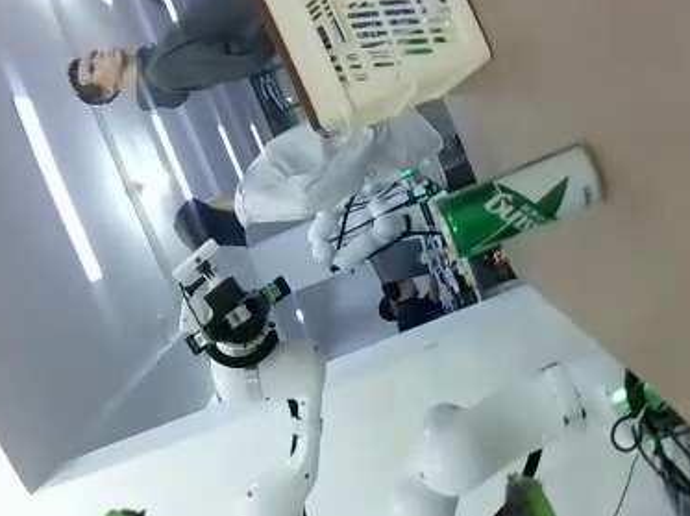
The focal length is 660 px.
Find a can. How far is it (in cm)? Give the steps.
Pixel: (476, 217)
Opposite edges: (509, 174), (530, 230)
Size in the image = sqrt((530 - 509)^2 + (230 - 174)^2) = 60 px
True size: about 4.7 cm
Distance = focal length * true size / size in the image = 660 * 4.7 / 60 = 51.7 cm
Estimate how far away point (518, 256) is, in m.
0.968
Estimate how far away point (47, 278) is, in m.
2.827
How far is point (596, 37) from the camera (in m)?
0.379
